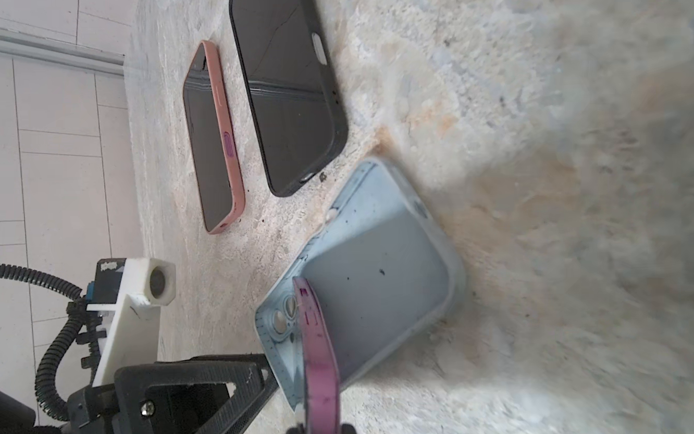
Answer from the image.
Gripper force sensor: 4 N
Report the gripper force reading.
4 N
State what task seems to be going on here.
The gripper seems to be handling or reaching for a phone case on the table.
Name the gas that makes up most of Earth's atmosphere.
Nitrogen makes up most of Earth's atmosphere.
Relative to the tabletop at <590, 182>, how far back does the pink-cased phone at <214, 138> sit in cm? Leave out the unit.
18.2
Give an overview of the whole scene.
A robotic gripper with a pink jaw is over a pale blue phone case on a mottled, stone-like surface. A black-cased item and a pink-cased item, both resembling phones, lie nearby. Pale tiles and a black corrugated cable can be seen along one side.
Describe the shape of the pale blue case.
It is a shallow rectangle with rounded corners.
